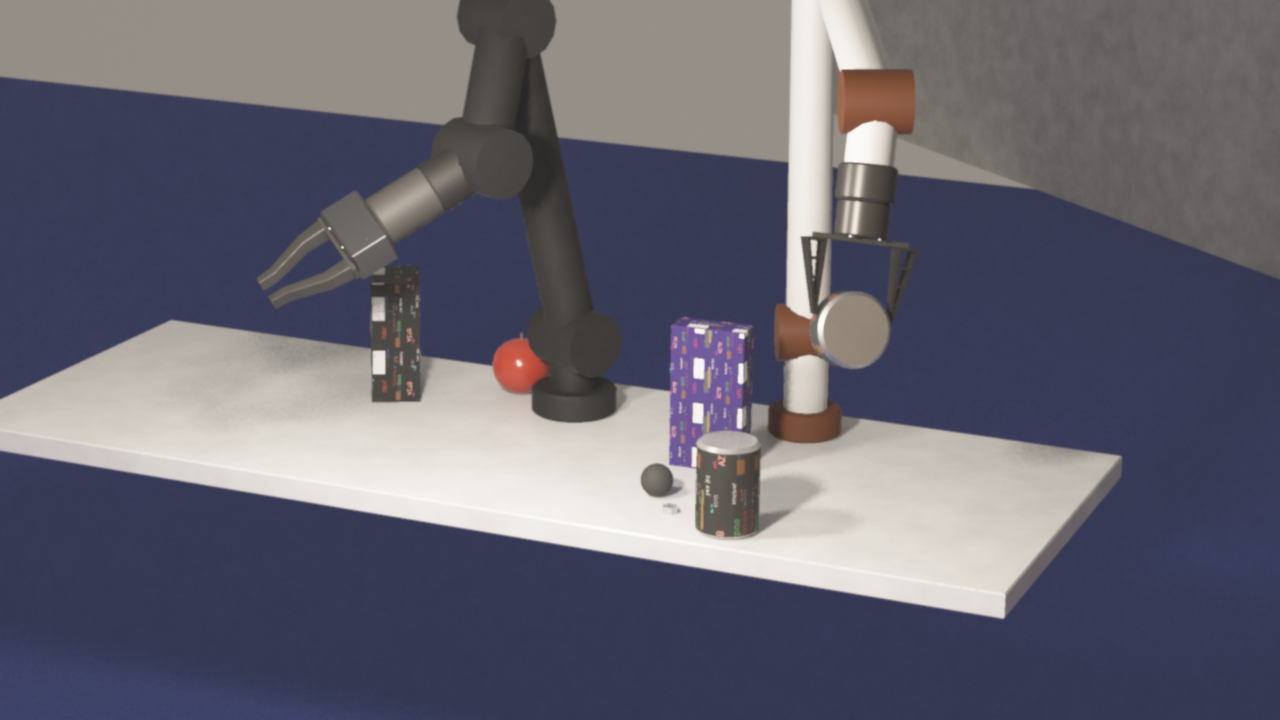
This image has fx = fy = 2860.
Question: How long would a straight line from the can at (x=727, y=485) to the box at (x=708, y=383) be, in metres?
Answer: 0.25

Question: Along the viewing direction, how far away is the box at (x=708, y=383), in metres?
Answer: 3.48

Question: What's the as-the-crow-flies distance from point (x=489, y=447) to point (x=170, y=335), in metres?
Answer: 0.67

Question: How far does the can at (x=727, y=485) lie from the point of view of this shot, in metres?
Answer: 3.26

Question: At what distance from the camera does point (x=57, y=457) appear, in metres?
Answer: 3.60

